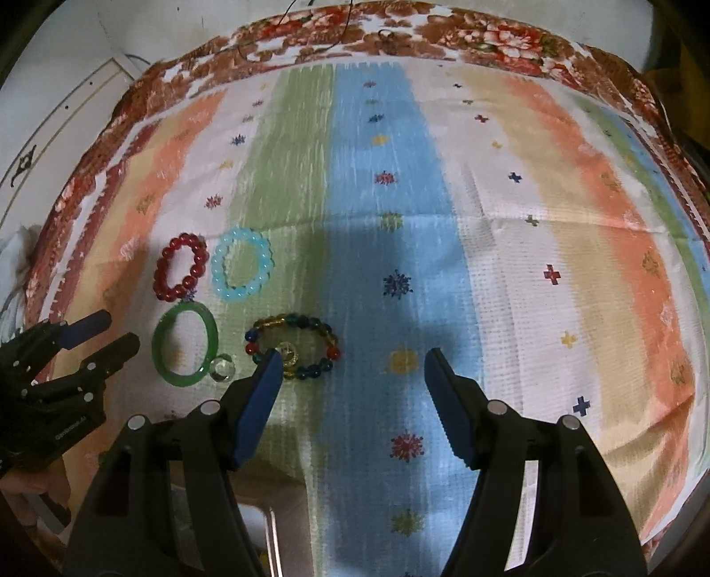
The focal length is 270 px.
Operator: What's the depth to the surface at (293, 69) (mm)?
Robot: approx. 403mm
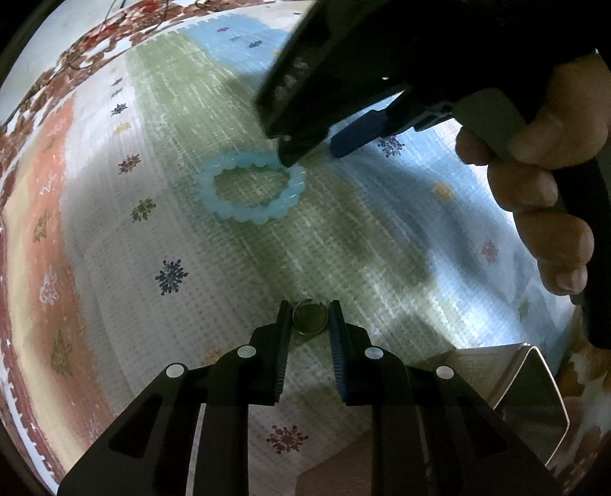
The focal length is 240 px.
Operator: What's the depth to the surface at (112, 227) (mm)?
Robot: approx. 127mm
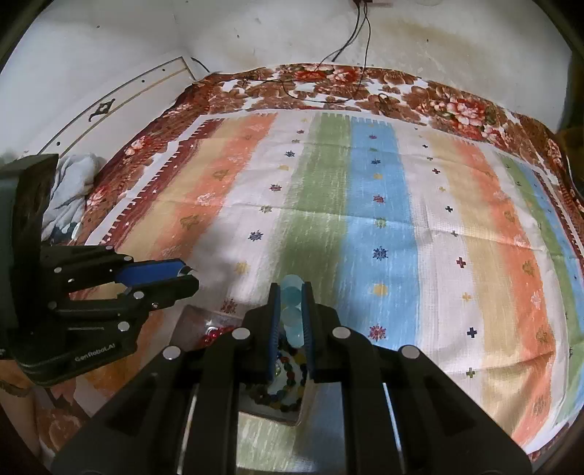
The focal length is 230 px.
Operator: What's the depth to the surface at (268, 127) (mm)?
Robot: approx. 574mm
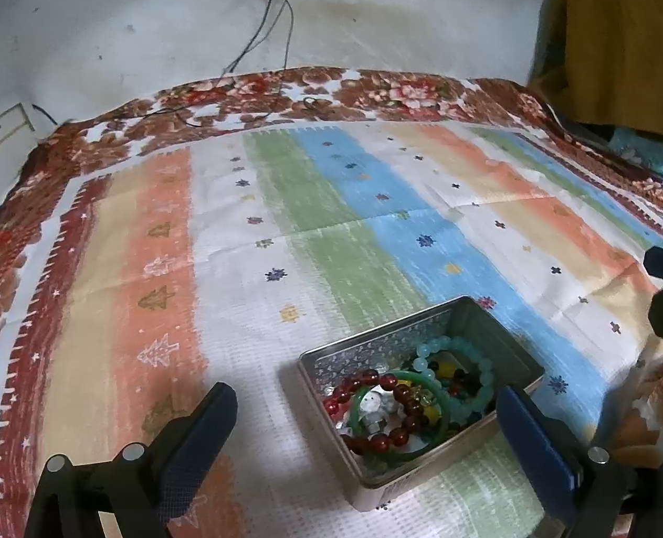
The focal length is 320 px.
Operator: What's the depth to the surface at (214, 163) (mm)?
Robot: approx. 557mm
